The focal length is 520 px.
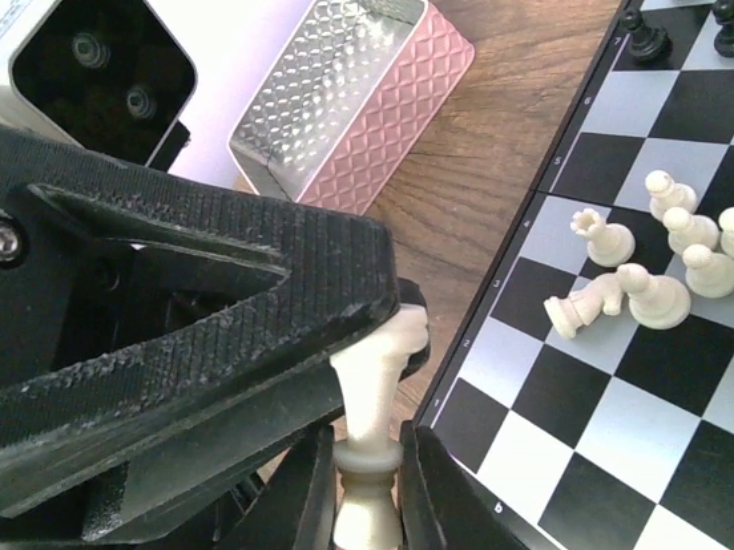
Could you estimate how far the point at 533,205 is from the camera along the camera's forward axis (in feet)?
0.814

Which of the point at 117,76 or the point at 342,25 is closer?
the point at 117,76

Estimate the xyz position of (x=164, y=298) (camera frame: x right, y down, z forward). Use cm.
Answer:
(-4.8, 0.5, 12.1)

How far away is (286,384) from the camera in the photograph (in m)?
0.097

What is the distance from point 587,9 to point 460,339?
0.198 m

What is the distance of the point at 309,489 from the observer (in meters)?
0.068

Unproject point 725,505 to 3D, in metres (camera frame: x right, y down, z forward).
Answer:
(0.109, 0.070, 0.159)

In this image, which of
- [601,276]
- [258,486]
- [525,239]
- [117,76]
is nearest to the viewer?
[117,76]

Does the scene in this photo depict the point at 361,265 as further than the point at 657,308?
No

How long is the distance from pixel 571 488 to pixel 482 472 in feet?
0.128

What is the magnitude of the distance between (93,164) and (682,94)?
0.224 metres

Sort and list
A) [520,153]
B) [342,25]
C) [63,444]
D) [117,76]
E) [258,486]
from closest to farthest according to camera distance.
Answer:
[63,444] < [117,76] < [520,153] < [258,486] < [342,25]

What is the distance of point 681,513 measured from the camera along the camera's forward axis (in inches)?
6.52

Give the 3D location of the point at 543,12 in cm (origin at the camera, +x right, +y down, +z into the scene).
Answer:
(10.6, -15.8, 31.0)

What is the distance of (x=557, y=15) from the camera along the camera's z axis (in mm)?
302

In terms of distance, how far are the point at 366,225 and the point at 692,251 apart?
0.453 ft

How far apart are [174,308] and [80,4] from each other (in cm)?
7.1

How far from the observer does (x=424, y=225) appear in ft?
1.052

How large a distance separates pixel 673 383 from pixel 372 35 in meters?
0.380

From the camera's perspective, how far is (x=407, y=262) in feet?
1.050

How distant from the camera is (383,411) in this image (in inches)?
3.26

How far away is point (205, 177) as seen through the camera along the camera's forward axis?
59.4 centimetres

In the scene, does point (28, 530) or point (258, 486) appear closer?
point (28, 530)
